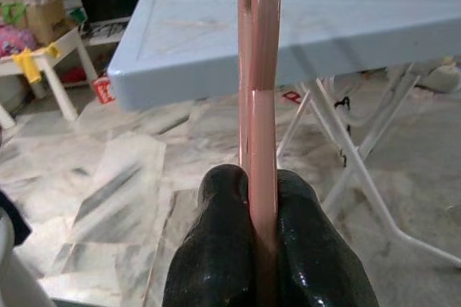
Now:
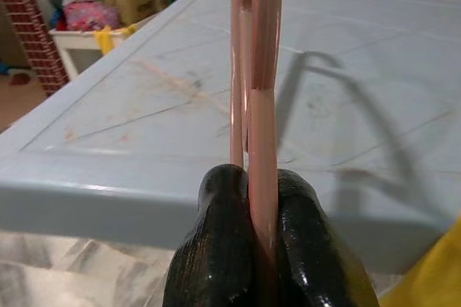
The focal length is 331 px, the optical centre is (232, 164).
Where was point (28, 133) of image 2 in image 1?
[133, 54]
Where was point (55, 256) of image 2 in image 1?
[43, 264]
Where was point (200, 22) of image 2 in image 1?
[177, 0]
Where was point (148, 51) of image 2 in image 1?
[159, 17]
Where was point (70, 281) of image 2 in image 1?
[68, 279]
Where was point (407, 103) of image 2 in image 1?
[328, 8]
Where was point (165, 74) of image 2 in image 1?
[186, 22]
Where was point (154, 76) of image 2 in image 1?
[180, 24]
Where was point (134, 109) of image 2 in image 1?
[186, 35]
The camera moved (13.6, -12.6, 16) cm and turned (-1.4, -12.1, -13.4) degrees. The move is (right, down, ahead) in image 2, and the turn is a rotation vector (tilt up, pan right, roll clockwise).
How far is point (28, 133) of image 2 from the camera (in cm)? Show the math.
Match in image 1: (133, 54)
Lens distortion: small
Without the rotation = (133, 54) rotated by (1.4, 12.1, 13.4) degrees = (233, 37)
Parallax in x = 233 - 28 = 205 px
Pixels from centre = 233 - 232 = 1 px
Depth = (focal length · move right - pixels from centre · move ahead) / parallax = (331 · 13.6 - 1 · 16) / 205 = (4501.6 - 16) / 205 = 4485.6 / 205 = 21.9 cm
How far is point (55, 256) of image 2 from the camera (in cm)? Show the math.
Match in image 1: (43, 264)
Lens distortion: small
Without the rotation = (43, 264) rotated by (1.4, 12.1, 13.4) degrees = (112, 212)
Parallax in x = 112 - 55 = 57 px
Pixels from centre = 112 - 232 = -120 px
Depth = (focal length · move right - pixels from centre · move ahead) / parallax = (331 · 13.6 - (-120) · 16) / 57 = (4501.6 - (-1920)) / 57 = 6421.6 / 57 = 112.7 cm
